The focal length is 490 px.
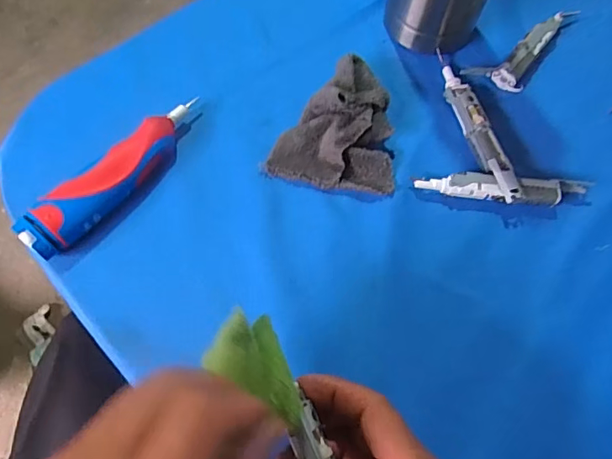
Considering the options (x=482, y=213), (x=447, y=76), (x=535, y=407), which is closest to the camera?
(x=535, y=407)

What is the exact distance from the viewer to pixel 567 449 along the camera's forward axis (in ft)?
1.017

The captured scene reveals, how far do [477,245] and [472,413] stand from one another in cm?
11.6

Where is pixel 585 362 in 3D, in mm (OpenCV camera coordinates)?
(187, 89, 331)

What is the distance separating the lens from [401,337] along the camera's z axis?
1.078 ft

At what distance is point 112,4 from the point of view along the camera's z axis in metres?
1.252

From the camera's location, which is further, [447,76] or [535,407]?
[447,76]

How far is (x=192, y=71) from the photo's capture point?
0.404 m

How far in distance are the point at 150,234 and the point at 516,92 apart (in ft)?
1.048

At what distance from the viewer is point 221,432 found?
7.30 inches

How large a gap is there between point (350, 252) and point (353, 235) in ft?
0.042

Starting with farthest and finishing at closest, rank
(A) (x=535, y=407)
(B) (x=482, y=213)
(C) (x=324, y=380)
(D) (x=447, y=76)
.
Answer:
(D) (x=447, y=76)
(B) (x=482, y=213)
(A) (x=535, y=407)
(C) (x=324, y=380)

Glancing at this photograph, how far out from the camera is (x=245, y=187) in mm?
369

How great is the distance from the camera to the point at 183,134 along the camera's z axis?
38.4 cm

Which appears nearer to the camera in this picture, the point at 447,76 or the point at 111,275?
the point at 111,275

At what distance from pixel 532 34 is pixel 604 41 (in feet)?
0.261

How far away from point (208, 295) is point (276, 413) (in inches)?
5.21

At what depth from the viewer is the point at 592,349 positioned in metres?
0.334

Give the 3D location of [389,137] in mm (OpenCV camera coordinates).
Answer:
(66, -73, 392)

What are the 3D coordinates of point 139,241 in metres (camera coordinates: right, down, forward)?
(-0.117, 0.009, 0.348)

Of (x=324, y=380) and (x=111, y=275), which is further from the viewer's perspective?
(x=111, y=275)

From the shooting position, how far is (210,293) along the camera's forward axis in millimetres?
339

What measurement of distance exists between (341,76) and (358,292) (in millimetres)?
164
